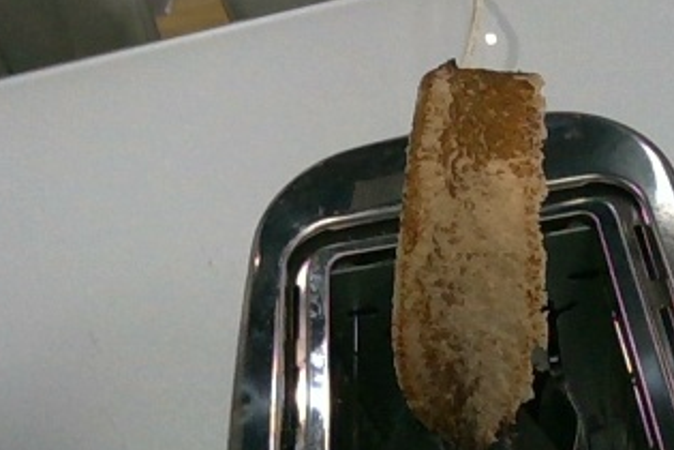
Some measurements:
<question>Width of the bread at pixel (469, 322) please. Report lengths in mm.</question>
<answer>Approximately 15 millimeters.</answer>
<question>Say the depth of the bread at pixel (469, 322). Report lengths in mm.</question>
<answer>Its depth is about 89 millimeters.</answer>
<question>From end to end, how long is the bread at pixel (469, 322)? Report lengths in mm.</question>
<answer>It comes to about 45 millimeters.</answer>
